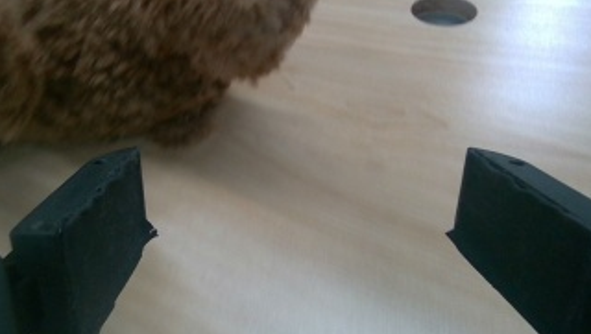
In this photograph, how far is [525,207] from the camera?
3.17 inches

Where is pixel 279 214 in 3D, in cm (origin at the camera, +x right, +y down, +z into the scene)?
(-0.9, 2.4, 20.8)

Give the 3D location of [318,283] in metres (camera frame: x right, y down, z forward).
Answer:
(0.010, 0.052, 0.184)

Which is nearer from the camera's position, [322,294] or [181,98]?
[322,294]

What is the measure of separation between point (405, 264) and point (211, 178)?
11.1 cm

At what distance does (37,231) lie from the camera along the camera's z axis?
0.197ft

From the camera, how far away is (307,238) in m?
0.20

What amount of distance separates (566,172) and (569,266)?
170 mm

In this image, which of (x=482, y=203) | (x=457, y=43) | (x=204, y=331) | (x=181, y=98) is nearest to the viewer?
(x=482, y=203)

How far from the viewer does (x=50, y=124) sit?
0.749 ft

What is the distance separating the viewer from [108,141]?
0.25 meters

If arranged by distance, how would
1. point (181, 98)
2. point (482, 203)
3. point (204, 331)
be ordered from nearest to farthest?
point (482, 203) < point (204, 331) < point (181, 98)

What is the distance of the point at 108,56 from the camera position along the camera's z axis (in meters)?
0.21

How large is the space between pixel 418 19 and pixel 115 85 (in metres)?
0.24

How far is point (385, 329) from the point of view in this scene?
0.557 feet

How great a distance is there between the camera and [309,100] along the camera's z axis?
264 millimetres

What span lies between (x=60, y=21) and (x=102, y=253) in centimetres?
17.9

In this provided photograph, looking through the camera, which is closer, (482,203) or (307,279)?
(482,203)

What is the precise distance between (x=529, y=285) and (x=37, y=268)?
88 mm

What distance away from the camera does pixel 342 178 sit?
0.22 metres

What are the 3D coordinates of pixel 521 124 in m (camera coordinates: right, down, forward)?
(0.129, -0.025, 0.238)

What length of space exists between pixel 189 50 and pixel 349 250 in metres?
0.13

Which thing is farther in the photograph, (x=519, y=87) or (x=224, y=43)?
(x=519, y=87)
